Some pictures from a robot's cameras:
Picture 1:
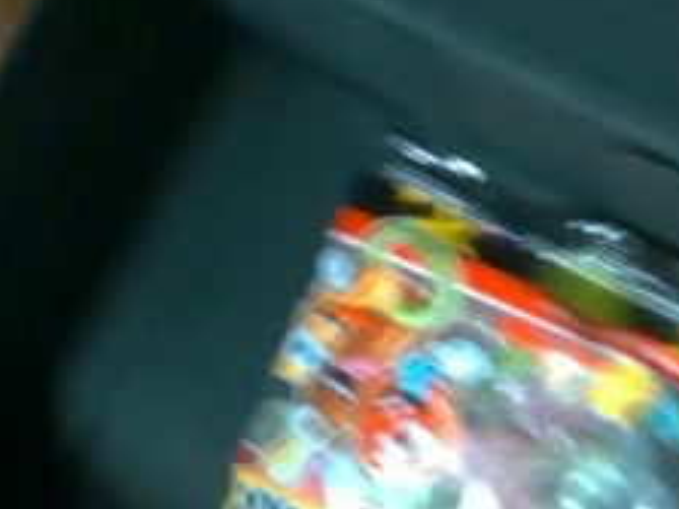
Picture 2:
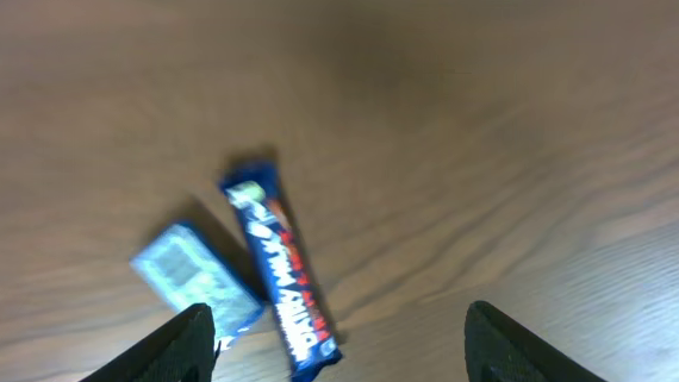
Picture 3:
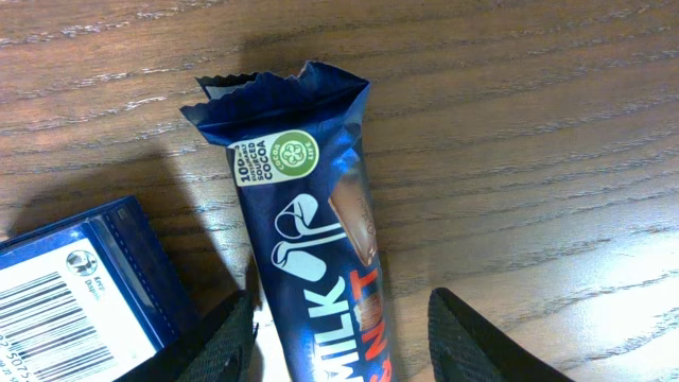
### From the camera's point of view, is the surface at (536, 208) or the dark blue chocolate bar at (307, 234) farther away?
The surface at (536, 208)

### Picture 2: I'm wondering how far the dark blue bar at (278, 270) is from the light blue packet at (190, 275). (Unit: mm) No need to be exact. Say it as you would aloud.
Fifty-six millimetres

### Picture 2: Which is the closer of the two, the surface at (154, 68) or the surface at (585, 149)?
The surface at (154, 68)

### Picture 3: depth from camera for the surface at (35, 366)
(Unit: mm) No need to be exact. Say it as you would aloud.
Seventy-seven millimetres

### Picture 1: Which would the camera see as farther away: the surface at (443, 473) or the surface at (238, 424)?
The surface at (238, 424)

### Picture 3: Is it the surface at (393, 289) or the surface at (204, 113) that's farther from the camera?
The surface at (393, 289)

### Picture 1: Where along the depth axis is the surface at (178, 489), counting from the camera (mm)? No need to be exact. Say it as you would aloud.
Two hundred sixty-six millimetres

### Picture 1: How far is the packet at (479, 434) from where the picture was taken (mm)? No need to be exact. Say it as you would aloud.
Two hundred twenty-six millimetres

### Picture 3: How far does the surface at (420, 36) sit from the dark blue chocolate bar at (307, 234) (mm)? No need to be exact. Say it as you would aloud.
Fifty-six millimetres

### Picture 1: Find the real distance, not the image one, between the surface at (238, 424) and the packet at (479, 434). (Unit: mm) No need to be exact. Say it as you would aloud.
Seventy millimetres

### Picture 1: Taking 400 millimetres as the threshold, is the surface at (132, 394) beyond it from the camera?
No

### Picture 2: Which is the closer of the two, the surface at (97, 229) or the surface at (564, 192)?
The surface at (97, 229)

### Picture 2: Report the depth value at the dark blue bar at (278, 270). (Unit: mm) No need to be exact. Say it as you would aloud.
Two hundred fifty-two millimetres

